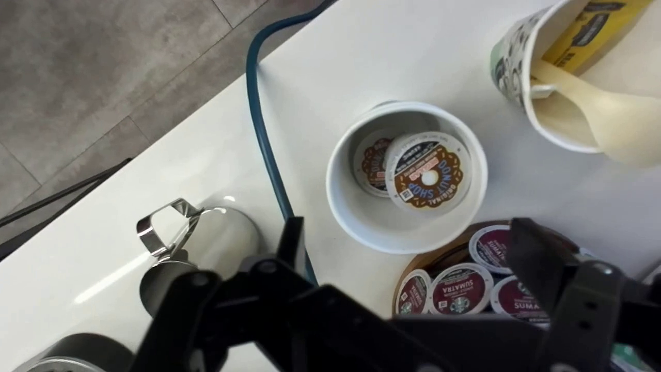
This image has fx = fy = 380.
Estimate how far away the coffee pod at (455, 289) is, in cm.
28.5
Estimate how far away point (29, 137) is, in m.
1.330
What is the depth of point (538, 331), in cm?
9.0
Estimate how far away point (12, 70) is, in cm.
125.0
